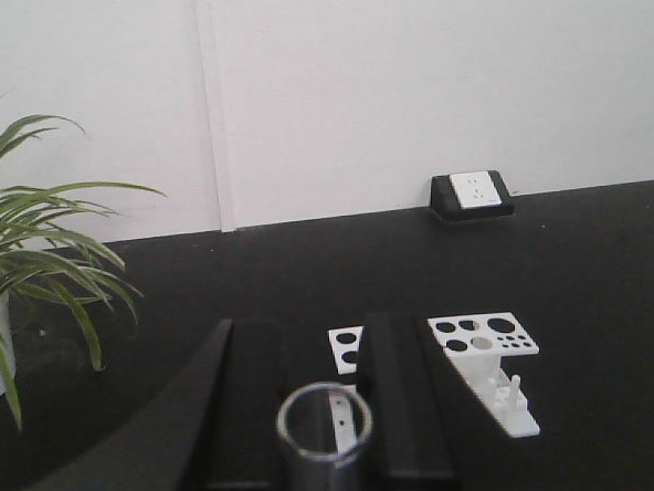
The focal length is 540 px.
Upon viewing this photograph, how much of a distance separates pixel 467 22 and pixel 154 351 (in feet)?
2.624

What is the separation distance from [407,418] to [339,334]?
0.553 m

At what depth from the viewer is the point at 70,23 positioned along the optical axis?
0.867 m

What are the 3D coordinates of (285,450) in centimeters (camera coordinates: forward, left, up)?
(8.3, 0.6, -3.1)

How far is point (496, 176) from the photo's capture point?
1.156 meters

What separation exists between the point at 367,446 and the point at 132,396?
654 millimetres

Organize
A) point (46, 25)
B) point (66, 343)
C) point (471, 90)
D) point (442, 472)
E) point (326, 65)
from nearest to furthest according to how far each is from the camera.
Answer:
point (442, 472) < point (66, 343) < point (46, 25) < point (326, 65) < point (471, 90)

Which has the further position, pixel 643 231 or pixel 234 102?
pixel 643 231

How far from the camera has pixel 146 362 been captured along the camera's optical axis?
28.82 inches

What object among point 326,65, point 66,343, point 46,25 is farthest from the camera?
point 326,65

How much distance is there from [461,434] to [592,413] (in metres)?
0.647

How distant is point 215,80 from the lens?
0.959 meters

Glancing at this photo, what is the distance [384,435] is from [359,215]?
1063 millimetres

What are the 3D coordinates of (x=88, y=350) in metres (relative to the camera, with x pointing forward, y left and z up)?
(0.753, 0.325, -0.142)

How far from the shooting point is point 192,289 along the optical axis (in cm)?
88.9

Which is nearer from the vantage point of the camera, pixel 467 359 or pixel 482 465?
pixel 482 465

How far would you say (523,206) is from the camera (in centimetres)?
116.6

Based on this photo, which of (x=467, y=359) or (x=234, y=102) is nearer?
(x=467, y=359)

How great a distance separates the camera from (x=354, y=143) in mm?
1074

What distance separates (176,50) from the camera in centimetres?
92.2

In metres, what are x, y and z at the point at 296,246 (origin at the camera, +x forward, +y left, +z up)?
(1.017, 0.057, -0.001)

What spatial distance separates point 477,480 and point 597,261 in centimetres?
98.7

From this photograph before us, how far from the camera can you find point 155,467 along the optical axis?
0.070m
